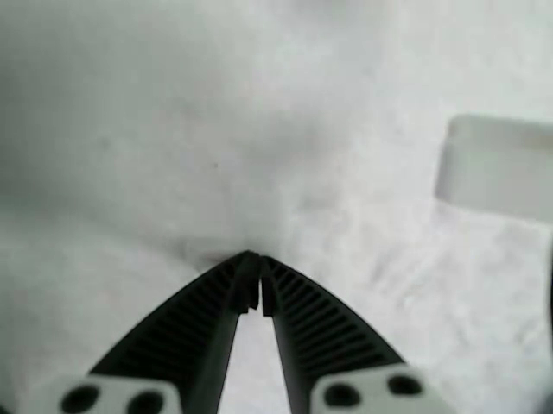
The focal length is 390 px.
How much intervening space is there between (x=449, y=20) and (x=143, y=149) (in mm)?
120

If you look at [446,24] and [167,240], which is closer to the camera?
[446,24]

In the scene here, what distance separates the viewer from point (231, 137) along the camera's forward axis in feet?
0.496

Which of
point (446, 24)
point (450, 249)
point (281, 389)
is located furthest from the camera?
point (281, 389)

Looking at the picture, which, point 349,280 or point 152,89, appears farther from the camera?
point 349,280

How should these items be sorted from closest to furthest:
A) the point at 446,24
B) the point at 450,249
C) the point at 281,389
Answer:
1. the point at 446,24
2. the point at 450,249
3. the point at 281,389

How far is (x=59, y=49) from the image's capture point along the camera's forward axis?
0.454 feet

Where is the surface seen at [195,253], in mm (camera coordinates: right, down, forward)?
(-36, 21, 176)

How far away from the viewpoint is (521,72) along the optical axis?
137 millimetres

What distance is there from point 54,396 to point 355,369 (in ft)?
0.193

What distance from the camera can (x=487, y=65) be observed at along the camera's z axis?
13.7 cm

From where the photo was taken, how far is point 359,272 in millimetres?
177

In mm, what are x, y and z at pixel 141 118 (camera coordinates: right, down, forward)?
(-51, -34, 149)

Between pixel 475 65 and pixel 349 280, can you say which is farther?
pixel 349 280

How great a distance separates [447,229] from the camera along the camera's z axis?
0.539 feet

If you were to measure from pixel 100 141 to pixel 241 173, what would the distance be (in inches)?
2.21

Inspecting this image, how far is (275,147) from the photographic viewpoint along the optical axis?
0.501 feet

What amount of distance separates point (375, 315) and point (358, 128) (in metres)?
0.092

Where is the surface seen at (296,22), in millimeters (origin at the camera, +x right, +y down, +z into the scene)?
(7, -63, 133)

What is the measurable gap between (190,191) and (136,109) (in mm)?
38

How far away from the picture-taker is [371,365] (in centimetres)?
8.5

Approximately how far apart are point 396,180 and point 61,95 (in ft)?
0.432

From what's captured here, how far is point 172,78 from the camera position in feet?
0.466
